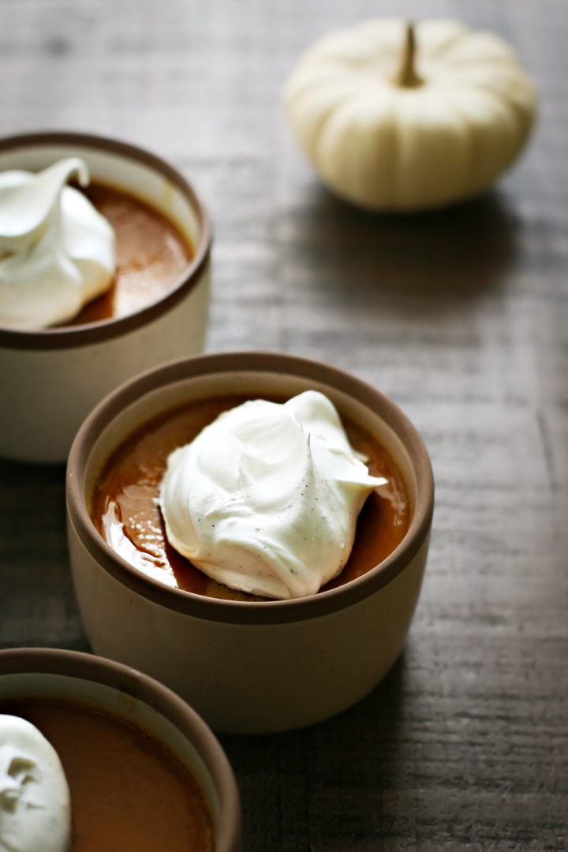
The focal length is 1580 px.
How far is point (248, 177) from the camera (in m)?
0.612
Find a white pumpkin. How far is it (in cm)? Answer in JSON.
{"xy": [409, 113], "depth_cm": 56.5}
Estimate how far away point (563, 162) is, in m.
0.631
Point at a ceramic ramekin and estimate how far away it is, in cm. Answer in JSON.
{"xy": [248, 636], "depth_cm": 37.0}
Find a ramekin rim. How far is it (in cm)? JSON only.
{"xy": [226, 606], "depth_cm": 36.6}
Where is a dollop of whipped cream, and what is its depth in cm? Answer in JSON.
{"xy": [267, 496], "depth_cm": 39.4}
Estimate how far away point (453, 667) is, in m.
0.435
